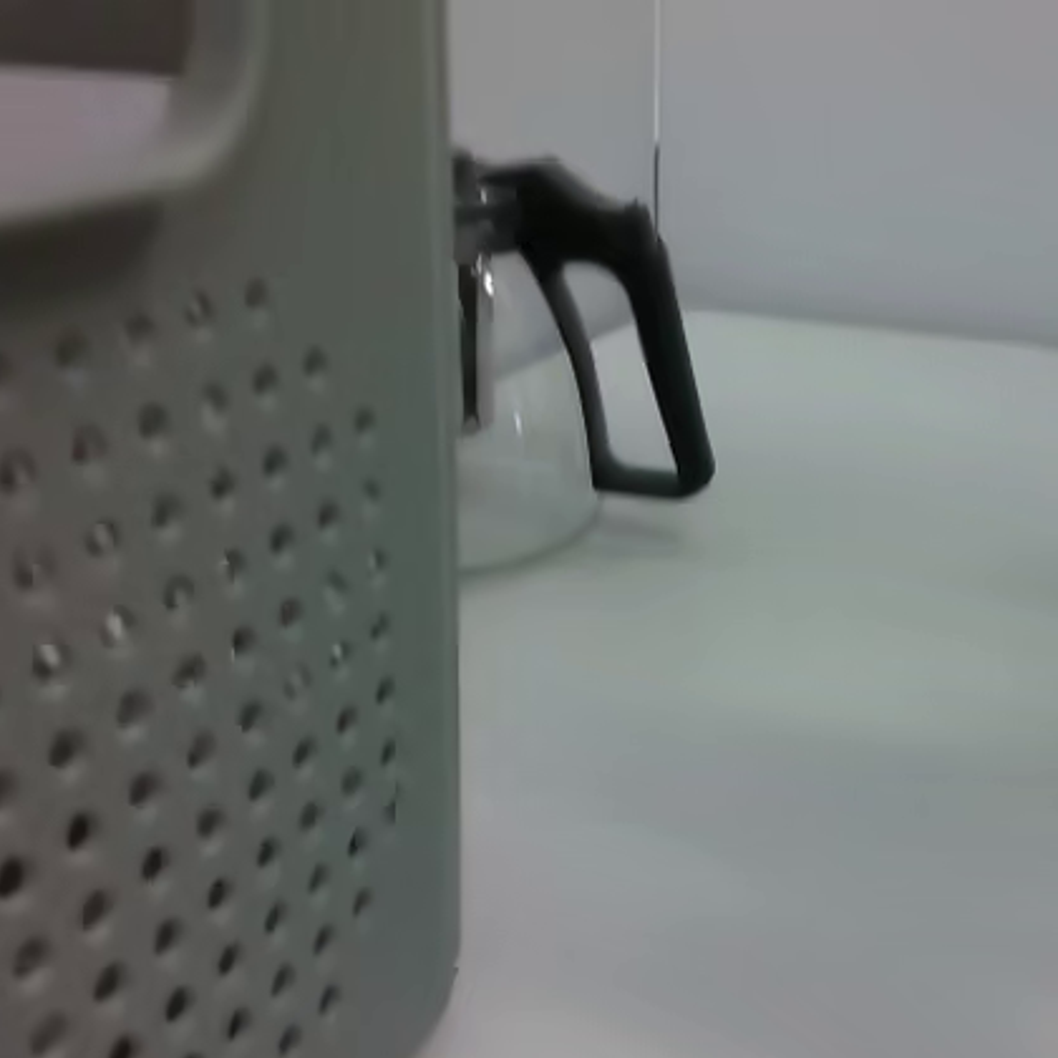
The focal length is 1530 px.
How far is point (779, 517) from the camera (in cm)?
54.3
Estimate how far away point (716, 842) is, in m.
0.345
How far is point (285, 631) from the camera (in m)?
0.202
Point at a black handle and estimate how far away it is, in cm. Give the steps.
Pixel: (570, 225)
Edges: (555, 161), (677, 497)
Apparent size = sqrt((677 - 555)^2 + (497 - 161)^2) = 357 px
Real size: about 11.0 cm
Depth = focal length * real size / apparent size = 1530 * 11.0 / 357 = 47.1 cm
